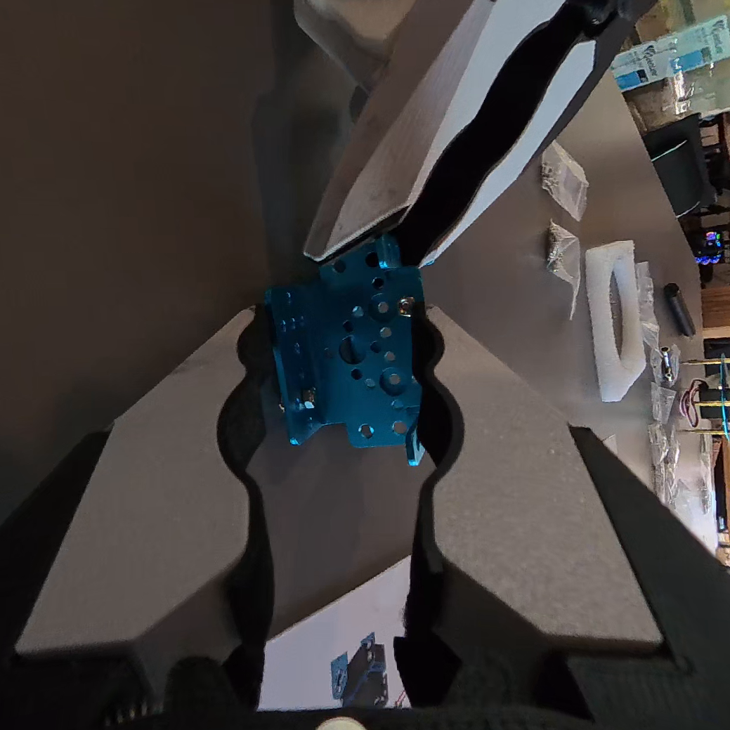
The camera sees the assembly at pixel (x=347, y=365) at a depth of 5.9 inches.
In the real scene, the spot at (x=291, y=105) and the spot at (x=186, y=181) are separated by 2.0 inches, point to point.
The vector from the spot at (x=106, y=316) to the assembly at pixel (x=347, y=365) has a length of 2.4 inches.
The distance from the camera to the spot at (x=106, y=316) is 4.7 inches.
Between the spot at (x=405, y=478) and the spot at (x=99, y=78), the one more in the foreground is the spot at (x=99, y=78).
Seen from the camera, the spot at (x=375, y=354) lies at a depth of 5.9 inches.
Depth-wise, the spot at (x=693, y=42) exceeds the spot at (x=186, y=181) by 127.0 inches.
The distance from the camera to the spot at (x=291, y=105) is 6.8 inches.
